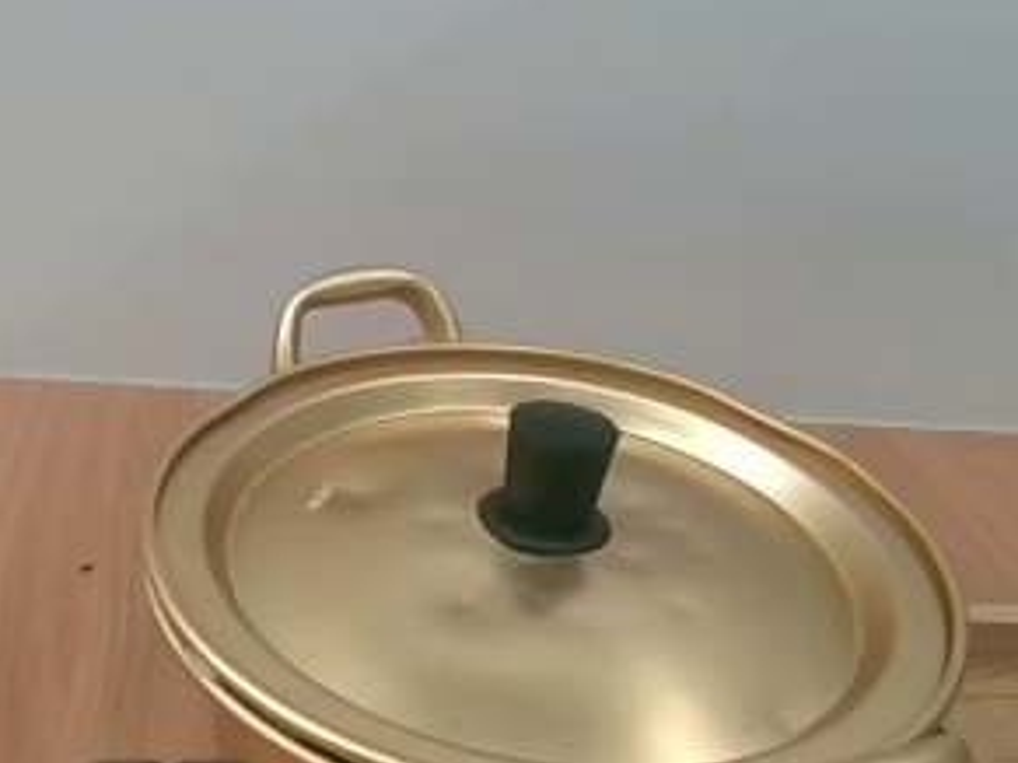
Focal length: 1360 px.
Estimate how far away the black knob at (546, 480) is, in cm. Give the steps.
True size: about 3.2 cm
Opposite edges: (541, 555), (553, 402)
Apparent size = sqrt((553 - 541)^2 + (555 - 402)^2) = 153 px
Depth = focal length * true size / apparent size = 1360 * 3.2 / 153 = 28.4 cm
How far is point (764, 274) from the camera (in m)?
0.48
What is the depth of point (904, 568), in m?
0.29
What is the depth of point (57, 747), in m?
0.33
